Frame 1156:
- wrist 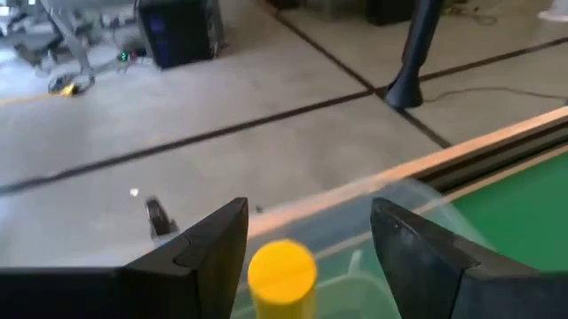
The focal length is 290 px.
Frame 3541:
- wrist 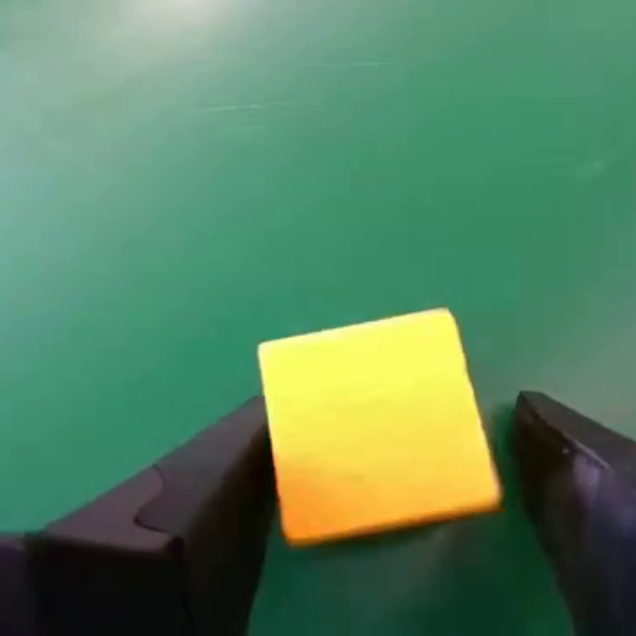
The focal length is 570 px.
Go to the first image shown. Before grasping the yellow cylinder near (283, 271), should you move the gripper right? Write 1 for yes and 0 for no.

0

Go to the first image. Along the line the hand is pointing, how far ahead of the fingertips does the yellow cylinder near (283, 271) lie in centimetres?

0.7 cm

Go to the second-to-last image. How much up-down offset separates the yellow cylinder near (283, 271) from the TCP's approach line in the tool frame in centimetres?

3.4 cm down

